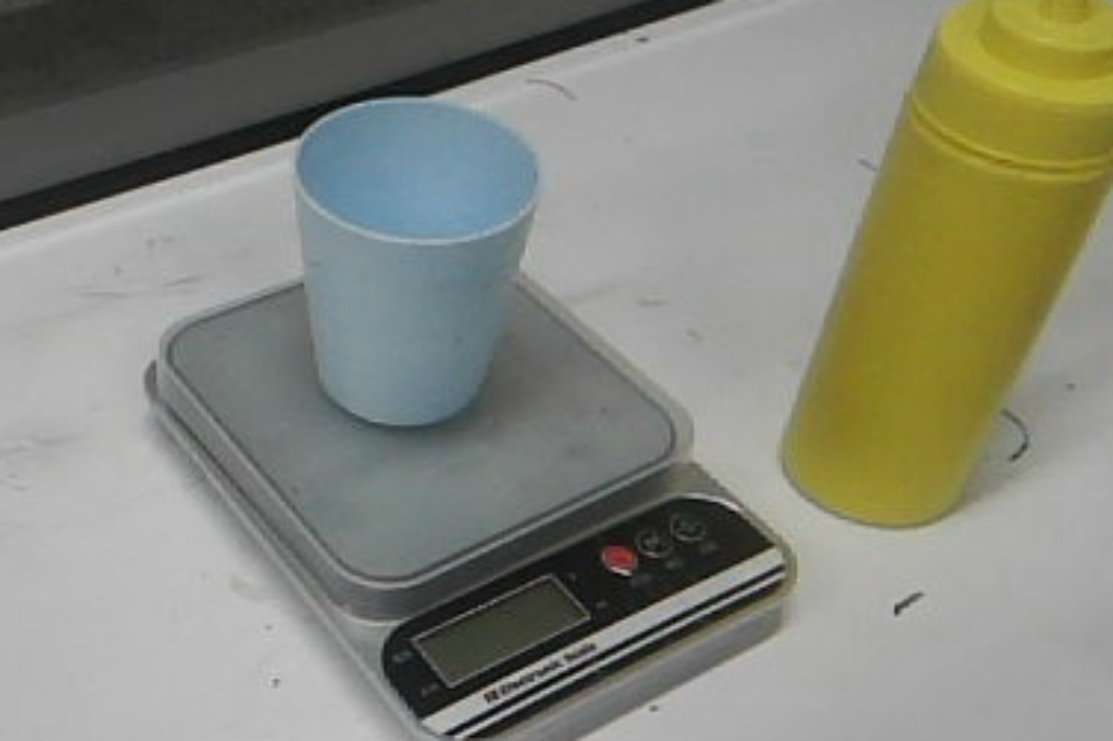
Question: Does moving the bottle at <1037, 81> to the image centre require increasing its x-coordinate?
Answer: No.

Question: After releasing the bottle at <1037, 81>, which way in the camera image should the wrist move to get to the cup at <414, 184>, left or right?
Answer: Left.

